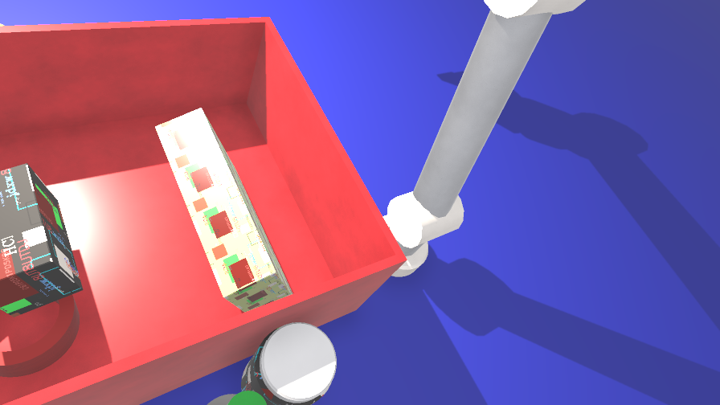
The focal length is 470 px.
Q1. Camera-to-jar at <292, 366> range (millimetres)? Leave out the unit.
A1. 475

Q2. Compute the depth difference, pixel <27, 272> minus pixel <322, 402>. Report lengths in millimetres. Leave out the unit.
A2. -162

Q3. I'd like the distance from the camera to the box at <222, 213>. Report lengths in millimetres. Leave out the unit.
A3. 492

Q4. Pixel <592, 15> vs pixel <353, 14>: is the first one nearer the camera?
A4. no

